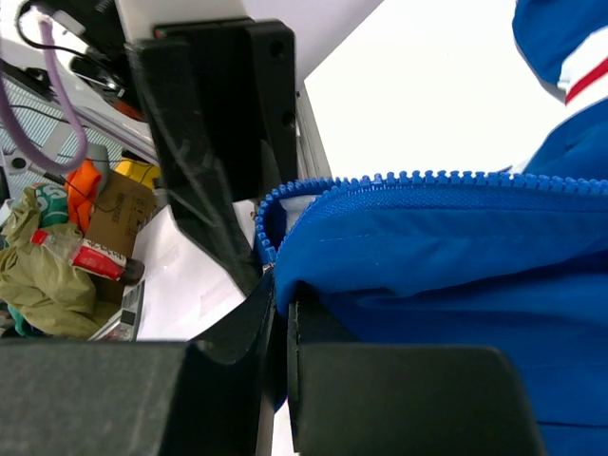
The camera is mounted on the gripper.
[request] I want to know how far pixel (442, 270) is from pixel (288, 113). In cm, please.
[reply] 11.4 centimetres
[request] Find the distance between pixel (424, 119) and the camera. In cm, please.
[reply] 44.7 centimetres
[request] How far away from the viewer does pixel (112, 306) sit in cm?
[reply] 99.8 centimetres
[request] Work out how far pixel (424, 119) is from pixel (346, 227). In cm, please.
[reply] 38.9 centimetres
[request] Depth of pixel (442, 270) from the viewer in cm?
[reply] 11.6 centimetres
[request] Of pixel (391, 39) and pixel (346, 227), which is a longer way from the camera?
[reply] pixel (391, 39)
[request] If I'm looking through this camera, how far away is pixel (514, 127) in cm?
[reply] 35.4 centimetres
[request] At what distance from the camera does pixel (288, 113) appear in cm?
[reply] 18.8 centimetres
